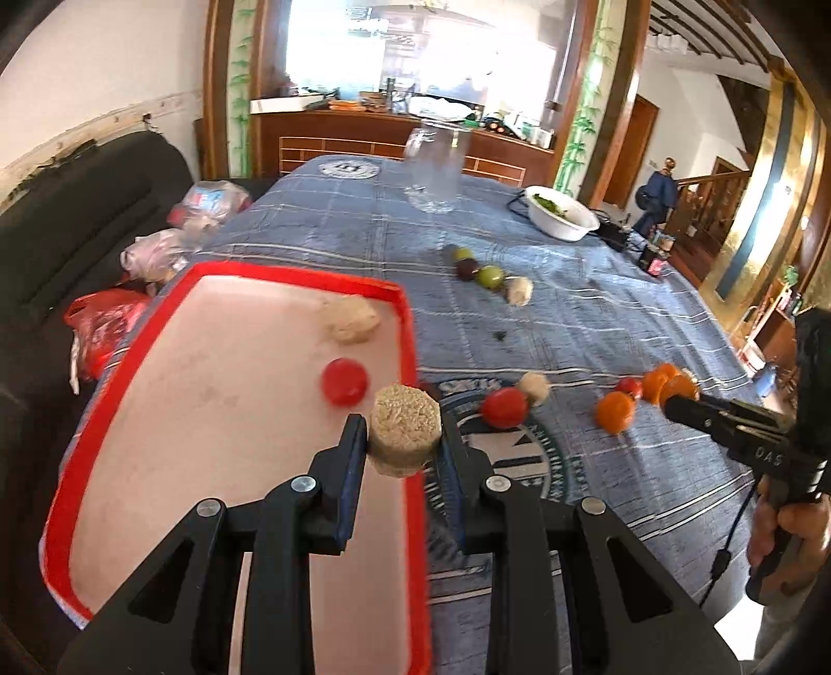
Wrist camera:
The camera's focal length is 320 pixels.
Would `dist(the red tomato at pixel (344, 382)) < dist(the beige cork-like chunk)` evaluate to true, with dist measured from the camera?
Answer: no
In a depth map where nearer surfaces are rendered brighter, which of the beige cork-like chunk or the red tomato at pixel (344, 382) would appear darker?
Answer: the red tomato
